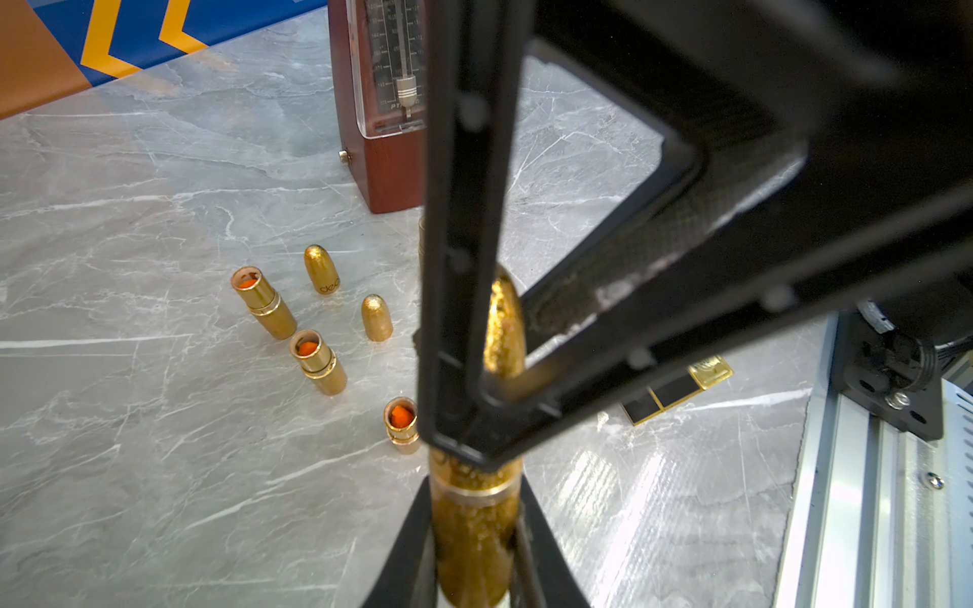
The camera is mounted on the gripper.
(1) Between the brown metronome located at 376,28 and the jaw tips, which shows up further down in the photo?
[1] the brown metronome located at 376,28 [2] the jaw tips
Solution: [2]
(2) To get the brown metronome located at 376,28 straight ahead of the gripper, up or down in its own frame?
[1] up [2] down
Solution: [1]
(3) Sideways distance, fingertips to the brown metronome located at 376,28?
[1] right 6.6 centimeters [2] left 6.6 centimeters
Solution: [2]
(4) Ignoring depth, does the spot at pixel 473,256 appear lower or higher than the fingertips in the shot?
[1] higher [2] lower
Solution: [1]
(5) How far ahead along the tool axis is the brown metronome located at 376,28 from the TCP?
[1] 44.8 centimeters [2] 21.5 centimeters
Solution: [2]
